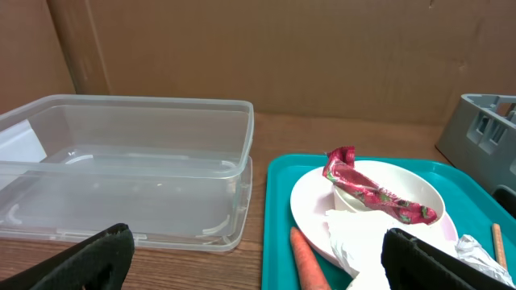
How much left-right adjustment before the fingers are lined up with the teal plastic tray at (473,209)? -> Something like 28.8 centimeters right.
What is the fingertip distance to the red wrapper? -> Looks like 24.9 centimeters.
Along the approach axis, how far is the teal plastic tray ahead of the jaws? -> About 20.4 centimeters along the axis.
